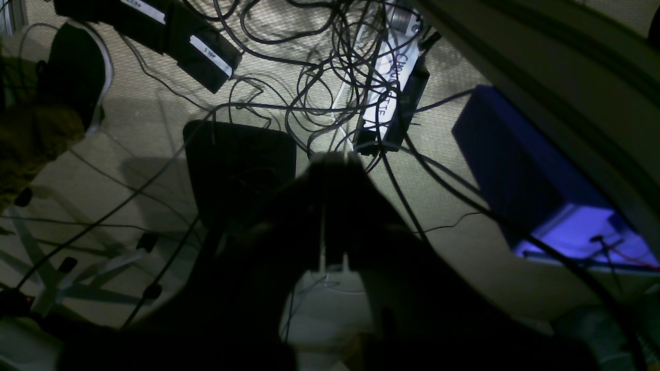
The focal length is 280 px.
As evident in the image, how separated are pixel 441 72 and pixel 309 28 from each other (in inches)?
11.86

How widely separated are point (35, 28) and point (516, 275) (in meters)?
1.58

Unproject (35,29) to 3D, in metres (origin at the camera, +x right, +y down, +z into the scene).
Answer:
(-0.624, -0.331, 0.566)

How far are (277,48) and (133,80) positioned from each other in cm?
34.3

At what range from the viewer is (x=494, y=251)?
3.304 feet

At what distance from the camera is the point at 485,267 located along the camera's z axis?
1064mm

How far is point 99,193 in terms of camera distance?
856 millimetres

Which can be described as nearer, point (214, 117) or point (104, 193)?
point (214, 117)

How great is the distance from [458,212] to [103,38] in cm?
101.0

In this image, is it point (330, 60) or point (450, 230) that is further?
point (450, 230)

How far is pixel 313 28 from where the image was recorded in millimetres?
550

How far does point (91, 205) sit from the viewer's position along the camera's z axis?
2.925 ft

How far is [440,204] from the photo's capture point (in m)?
0.88

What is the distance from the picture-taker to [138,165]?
77.8 cm

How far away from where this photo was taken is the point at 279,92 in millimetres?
631

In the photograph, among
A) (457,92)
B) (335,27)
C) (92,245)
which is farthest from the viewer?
(92,245)

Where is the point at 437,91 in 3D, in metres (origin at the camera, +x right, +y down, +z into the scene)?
(0.238, -0.226, 0.650)

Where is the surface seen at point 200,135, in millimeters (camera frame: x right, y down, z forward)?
(-337, -133, 699)

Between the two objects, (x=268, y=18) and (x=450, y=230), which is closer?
(x=268, y=18)

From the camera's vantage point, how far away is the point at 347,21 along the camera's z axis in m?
0.52

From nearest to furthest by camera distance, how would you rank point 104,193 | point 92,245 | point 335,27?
point 335,27 < point 104,193 < point 92,245

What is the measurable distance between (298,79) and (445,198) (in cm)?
56.2

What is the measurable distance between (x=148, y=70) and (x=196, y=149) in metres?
0.20
